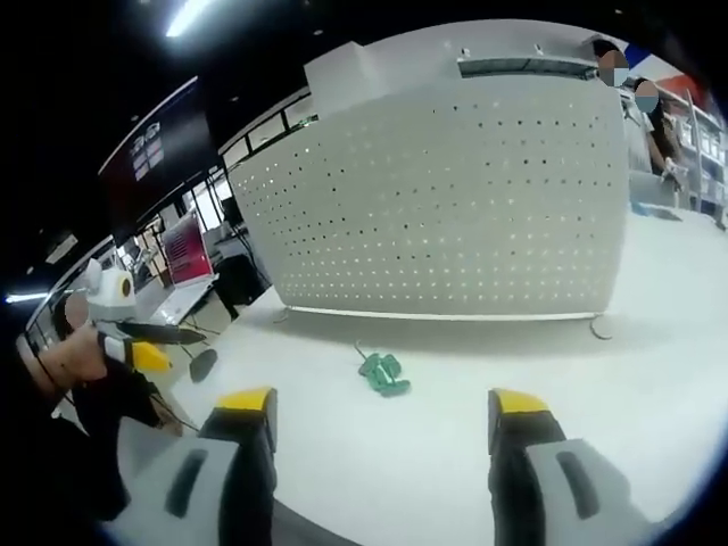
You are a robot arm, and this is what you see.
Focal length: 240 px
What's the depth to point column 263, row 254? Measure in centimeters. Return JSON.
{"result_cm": 51.7}
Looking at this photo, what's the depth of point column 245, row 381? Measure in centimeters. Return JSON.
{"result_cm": 39.5}
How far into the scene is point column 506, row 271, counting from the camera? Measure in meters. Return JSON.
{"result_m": 0.326}
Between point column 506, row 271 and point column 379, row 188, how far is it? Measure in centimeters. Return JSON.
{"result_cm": 22.6}
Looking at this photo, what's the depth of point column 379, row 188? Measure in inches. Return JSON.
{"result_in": 13.1}
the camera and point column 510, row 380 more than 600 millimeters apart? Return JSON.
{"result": false}
